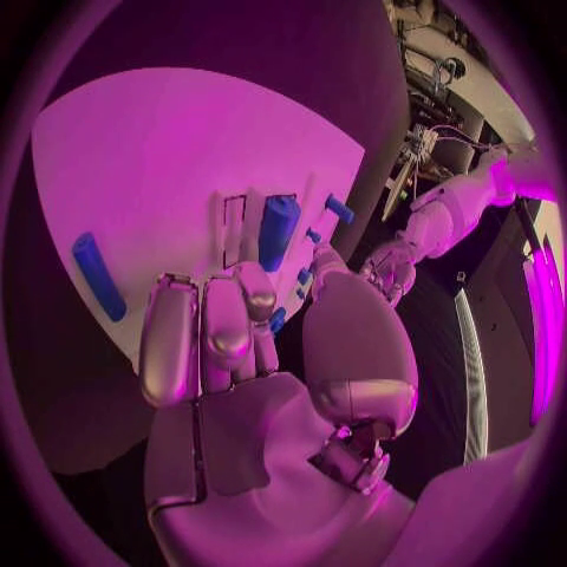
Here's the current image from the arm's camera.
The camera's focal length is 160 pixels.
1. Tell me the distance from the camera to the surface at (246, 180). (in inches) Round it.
5
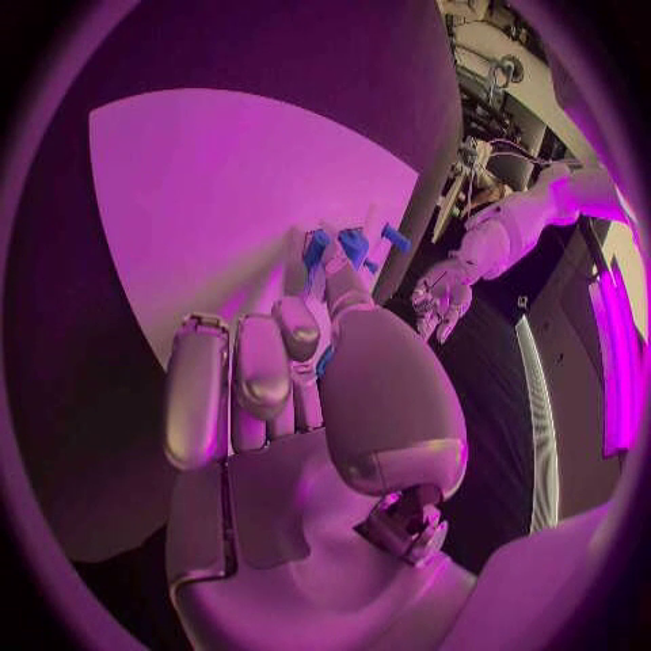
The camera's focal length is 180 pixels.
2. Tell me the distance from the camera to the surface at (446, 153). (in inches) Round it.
14
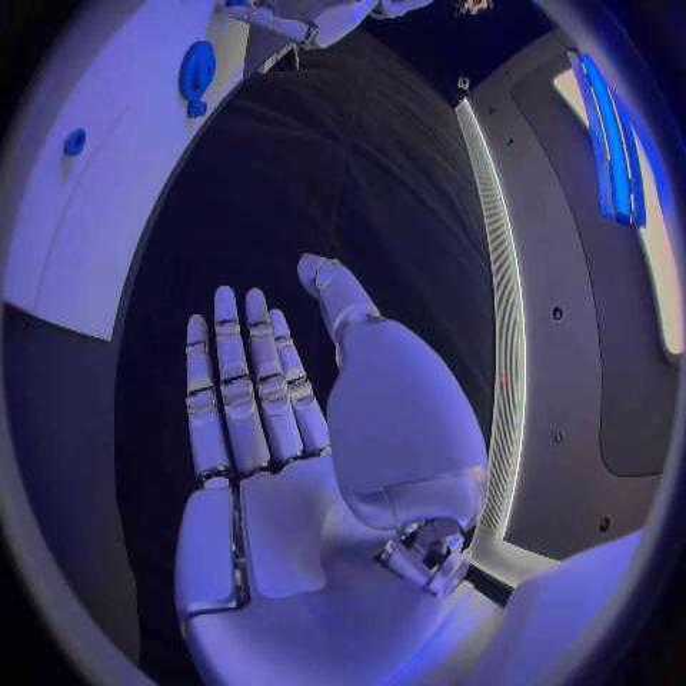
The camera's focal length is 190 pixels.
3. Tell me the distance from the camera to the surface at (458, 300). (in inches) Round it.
41
